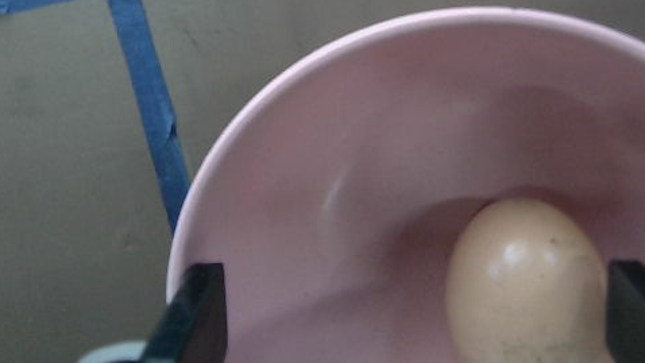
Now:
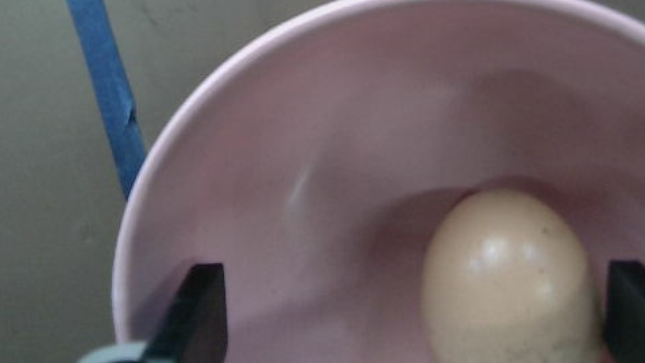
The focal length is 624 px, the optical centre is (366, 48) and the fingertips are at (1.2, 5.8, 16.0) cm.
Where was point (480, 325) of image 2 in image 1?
[500, 325]
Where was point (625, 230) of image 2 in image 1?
[638, 236]
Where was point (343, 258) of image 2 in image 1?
[372, 263]
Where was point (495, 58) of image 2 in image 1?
[513, 76]
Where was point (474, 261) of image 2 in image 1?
[493, 265]
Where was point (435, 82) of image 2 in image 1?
[456, 99]
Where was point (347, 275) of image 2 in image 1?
[375, 279]
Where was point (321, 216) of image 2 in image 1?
[351, 224]
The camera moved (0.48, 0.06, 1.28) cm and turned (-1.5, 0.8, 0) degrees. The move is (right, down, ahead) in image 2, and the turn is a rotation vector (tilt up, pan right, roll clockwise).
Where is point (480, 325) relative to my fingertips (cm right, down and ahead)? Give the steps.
Match in image 1: (500, 325)
Lens distortion: small
Corrected for the turn = (500, 325) rotated by (1.5, -0.8, 0) degrees = (489, 305)
Parallax in y = 305 - 325 = -20 px
Pixels from centre = 305 - 48 = 257 px
Depth = (focal length * move down - pixels from centre * move ahead) / parallax = (624 * 0.06 - 257 * 1.28) / (-20) = (37.44 - 328.96) / (-20) = -291.52 / (-20) = 14.6 cm
Right of the camera = (x - centre x) * depth / focal length = (480 - 366) * 14.6 / 624 = 2.7 cm
Down from the camera = (y - centre y) * depth / focal length = (325 - 48) * 14.6 / 624 = 6.5 cm
Offset = (right, down, depth) - fingertips = (2.7, 6.5, 14.6) - (1.2, 5.8, 16.0) = (1.5, 0.7, -1.4) cm
Between the fingers? yes
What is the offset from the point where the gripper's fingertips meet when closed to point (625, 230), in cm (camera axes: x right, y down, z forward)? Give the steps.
Match in image 1: (638, 236)
Lens distortion: small, but the parallax is too slight for a reliable depth
Depth by eye ≈ 15.2 cm
Right of the camera = (x - centre x) * depth / focal length = (625 - 366) * 15.2 / 624 = 6.3 cm
Down from the camera = (y - centre y) * depth / focal length = (230 - 48) * 15.2 / 624 = 4.4 cm
Offset = (right, down, depth) - fingertips = (6.3, 4.4, 15.2) - (1.2, 5.8, 16.0) = (5.1, -1.4, -0.8) cm
Between the fingers? no
